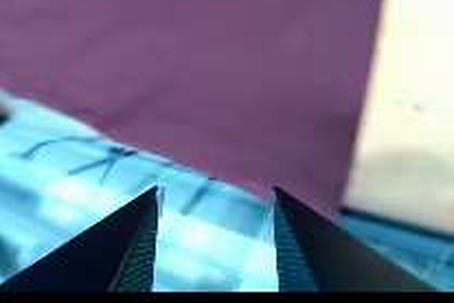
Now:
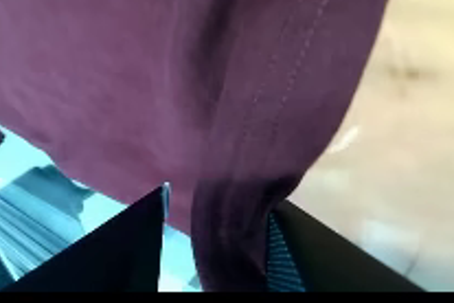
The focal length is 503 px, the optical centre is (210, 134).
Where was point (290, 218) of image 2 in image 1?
on the gripper
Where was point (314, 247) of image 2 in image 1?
on the gripper
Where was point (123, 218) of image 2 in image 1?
on the gripper
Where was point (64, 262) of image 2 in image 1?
on the gripper
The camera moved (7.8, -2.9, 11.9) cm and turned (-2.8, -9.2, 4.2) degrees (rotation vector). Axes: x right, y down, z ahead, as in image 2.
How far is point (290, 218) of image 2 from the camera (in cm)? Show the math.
In image 1: it moves with the camera, so can't triangulate
Depth by eye ≈ 16.9 cm
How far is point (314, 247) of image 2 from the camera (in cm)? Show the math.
In image 1: it moves with the camera, so can't triangulate
Depth by eye ≈ 15.0 cm
